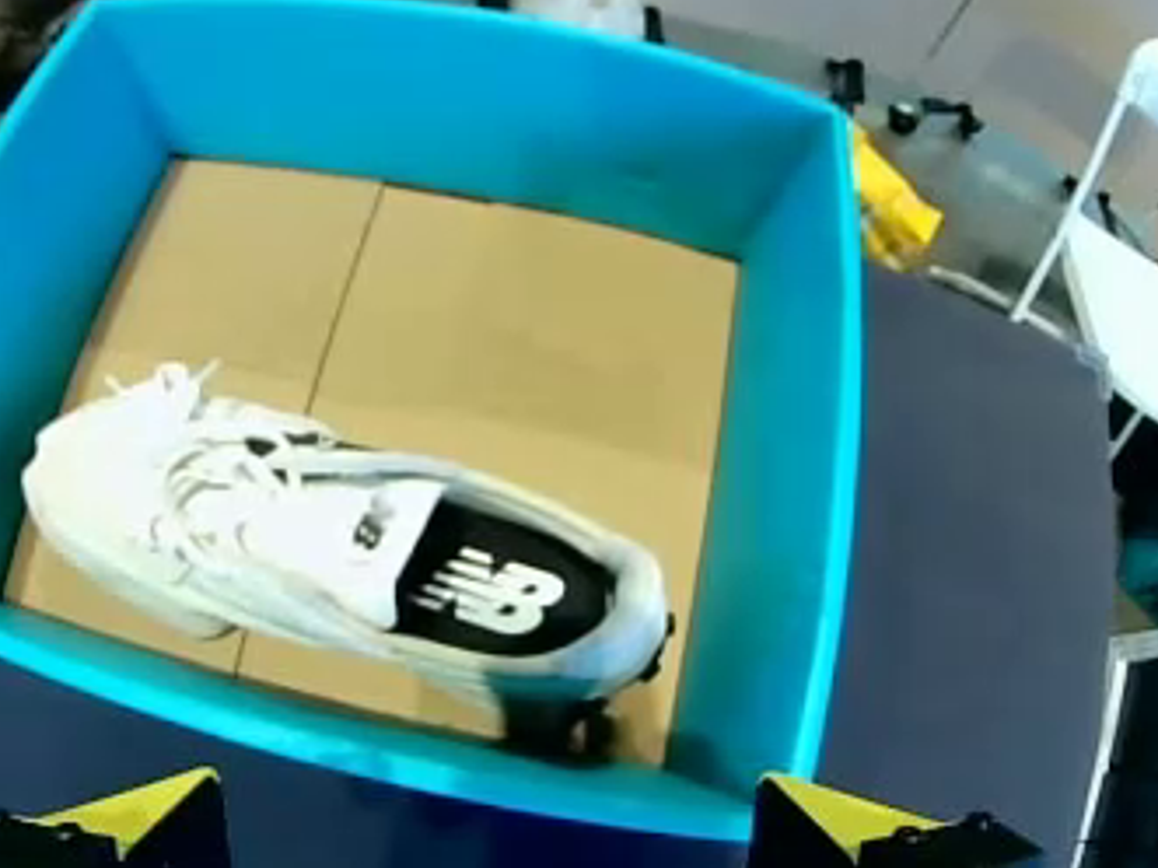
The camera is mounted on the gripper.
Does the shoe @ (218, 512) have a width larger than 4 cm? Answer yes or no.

Yes.

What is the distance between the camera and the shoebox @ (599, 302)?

About 38.5 cm from the camera.

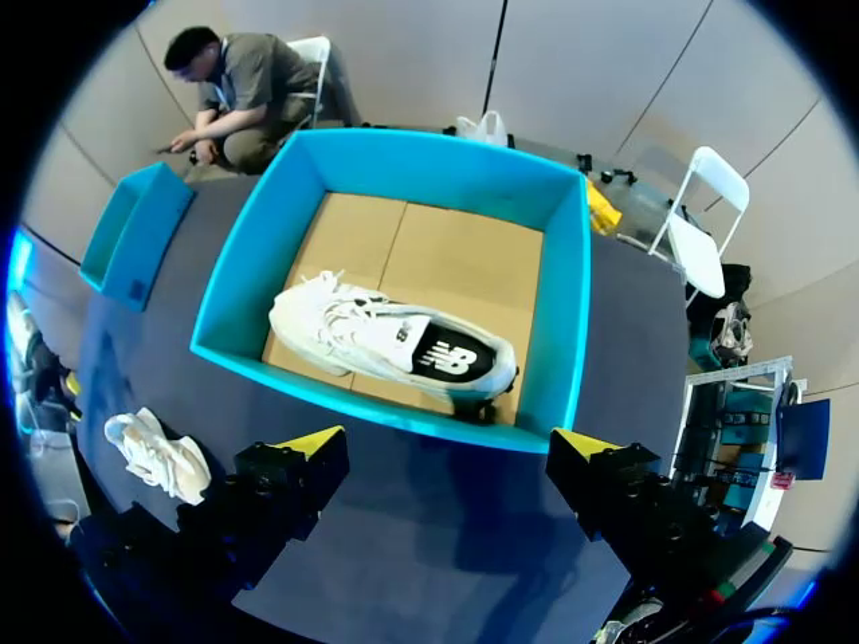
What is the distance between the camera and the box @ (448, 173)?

About 32.2 cm from the camera.

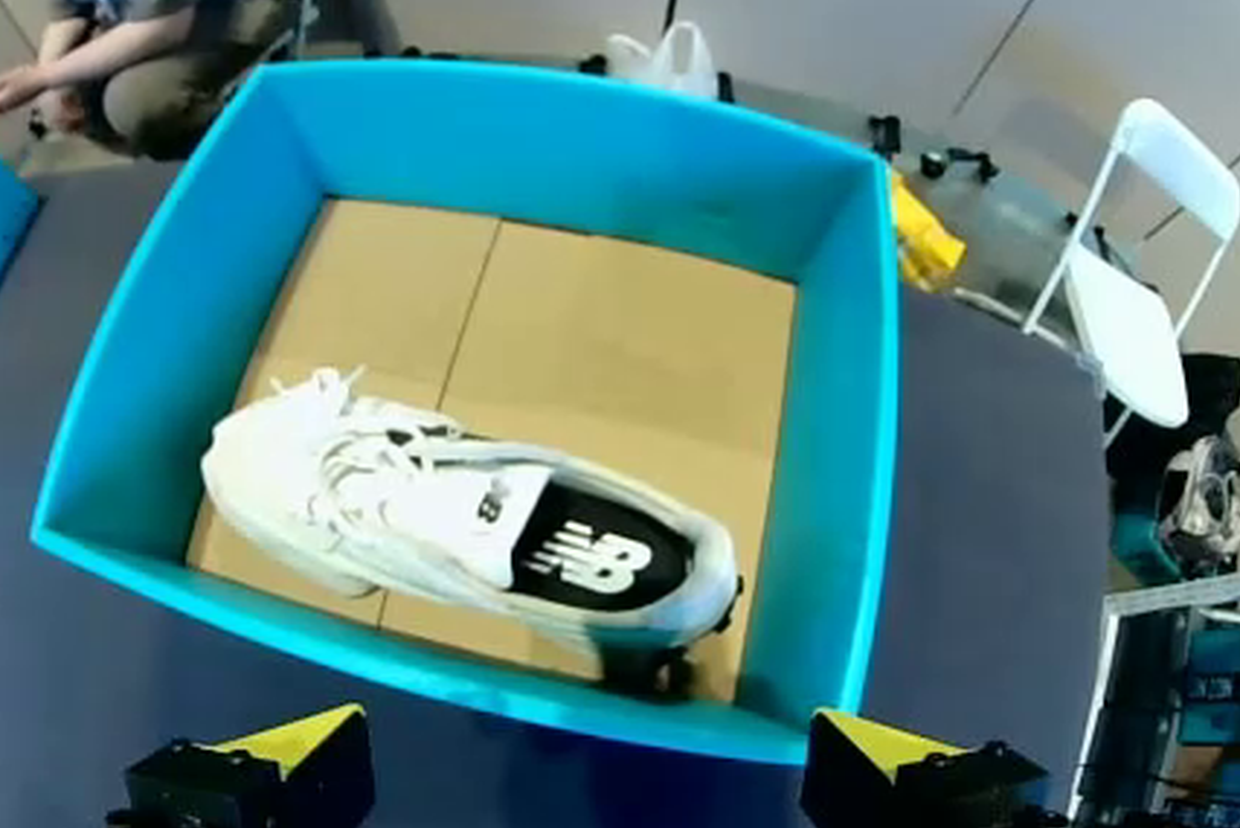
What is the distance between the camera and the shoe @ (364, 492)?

About 25.9 cm from the camera.

